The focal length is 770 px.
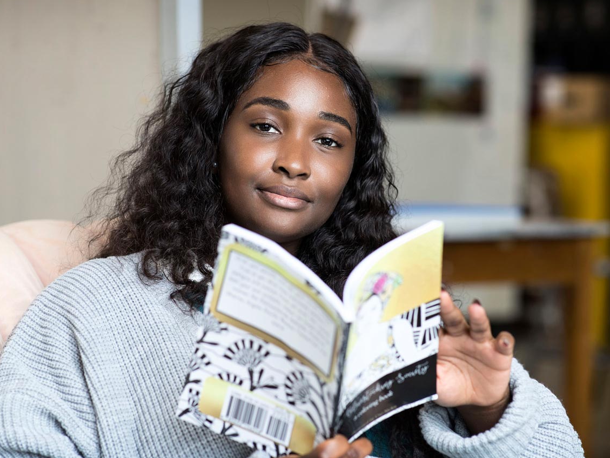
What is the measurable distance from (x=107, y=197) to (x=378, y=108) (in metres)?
0.73

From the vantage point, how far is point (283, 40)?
1.04 meters

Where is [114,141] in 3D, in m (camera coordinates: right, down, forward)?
(-0.43, -0.20, 1.73)

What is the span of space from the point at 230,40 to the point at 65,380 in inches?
20.7

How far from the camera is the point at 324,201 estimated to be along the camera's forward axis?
99 cm

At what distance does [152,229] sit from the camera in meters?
1.03

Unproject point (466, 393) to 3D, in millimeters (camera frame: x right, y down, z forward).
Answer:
(181, 185, 871)

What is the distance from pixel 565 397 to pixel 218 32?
7.00ft

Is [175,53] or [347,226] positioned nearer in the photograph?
[347,226]

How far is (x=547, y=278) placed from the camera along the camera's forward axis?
2835mm

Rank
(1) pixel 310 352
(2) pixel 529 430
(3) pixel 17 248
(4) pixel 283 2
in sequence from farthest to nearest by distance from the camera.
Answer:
(4) pixel 283 2 → (3) pixel 17 248 → (2) pixel 529 430 → (1) pixel 310 352

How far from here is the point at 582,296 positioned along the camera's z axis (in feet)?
9.24

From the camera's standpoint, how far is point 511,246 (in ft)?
9.11

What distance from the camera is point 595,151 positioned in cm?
499

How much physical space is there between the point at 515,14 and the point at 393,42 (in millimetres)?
841

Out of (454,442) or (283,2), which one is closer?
(454,442)

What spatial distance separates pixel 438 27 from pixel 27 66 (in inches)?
127

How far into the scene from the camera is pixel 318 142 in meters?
1.00

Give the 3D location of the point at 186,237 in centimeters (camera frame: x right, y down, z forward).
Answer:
(-16, 1, 101)

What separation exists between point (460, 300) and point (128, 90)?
0.97 metres

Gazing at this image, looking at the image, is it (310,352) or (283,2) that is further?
(283,2)

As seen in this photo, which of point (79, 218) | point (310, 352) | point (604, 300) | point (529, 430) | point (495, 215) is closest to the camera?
point (310, 352)

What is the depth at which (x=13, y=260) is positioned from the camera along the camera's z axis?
1.10 m
